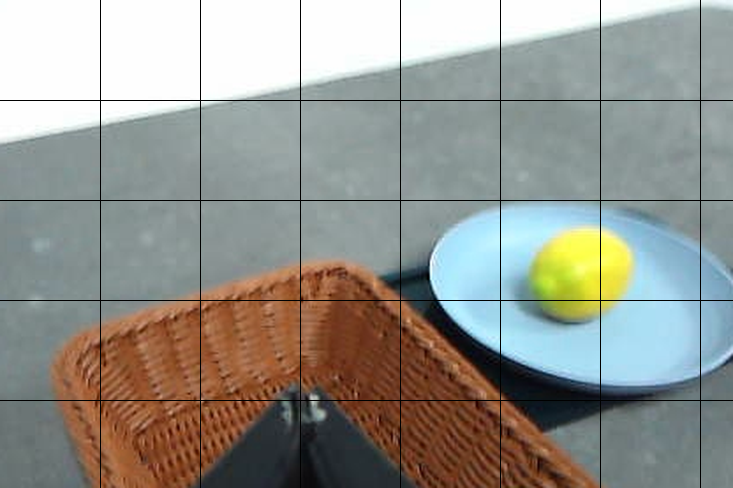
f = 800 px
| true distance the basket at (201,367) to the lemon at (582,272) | 24.5 cm |
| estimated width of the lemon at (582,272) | 6.4 cm |
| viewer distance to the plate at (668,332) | 52.3 cm |
